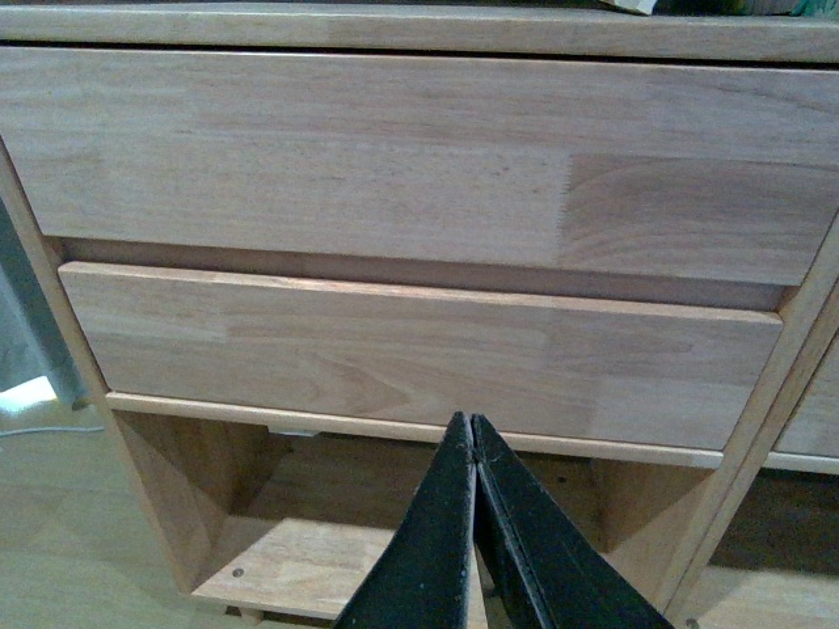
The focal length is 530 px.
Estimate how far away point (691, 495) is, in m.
0.496
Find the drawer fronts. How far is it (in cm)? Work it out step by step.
Position in the image: (395, 354)
Opposite edges: (86, 337), (753, 385)
Apparent size = √((753 − 86)² + (385 − 337)²) = 669 px
True size ≈ 53.6 cm
Depth = focal length × true size / apparent size = 530 × 53.6 / 669 = 42.5 cm
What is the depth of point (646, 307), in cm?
36.8
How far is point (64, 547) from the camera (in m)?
0.850
